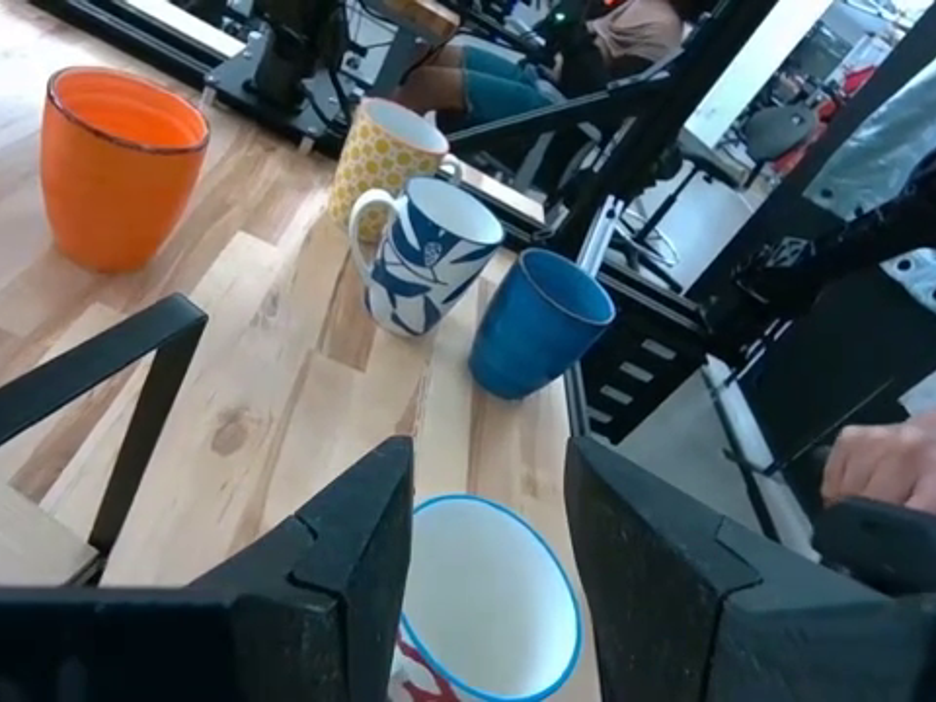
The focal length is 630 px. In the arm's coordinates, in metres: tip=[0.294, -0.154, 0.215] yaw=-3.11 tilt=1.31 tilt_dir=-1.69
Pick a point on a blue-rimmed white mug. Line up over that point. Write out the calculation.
Blue-rimmed white mug: pixel (486, 624)
Going straight down, the gripper lands: below the image
Gap right in the image ≈ 0.072 m
Gap up in the image ≈ 0.051 m
Image right, in the arm's axes = (cos(yaw), sin(yaw)) = (cos(-3.11), sin(-3.11)) = (-1.000, -0.032)
Image up, in the arm's axes = (-sin(yaw), cos(yaw)) = (0.032, -1.000)
Move = gap right * image right + gap up * image up = 0.072 * (-1.000, -0.032) + 0.051 * (0.032, -1.000) = (-0.070, -0.053) m
Target = tip + move = (0.294, -0.154) + (-0.070, -0.053) = (0.224, -0.207) m
Distance to move = sqrt((-0.070)^2 + (-0.053)^2) = 0.088 m
Lined up to begin with (within 0.02 m)? 0.088 >= 0.02, so no
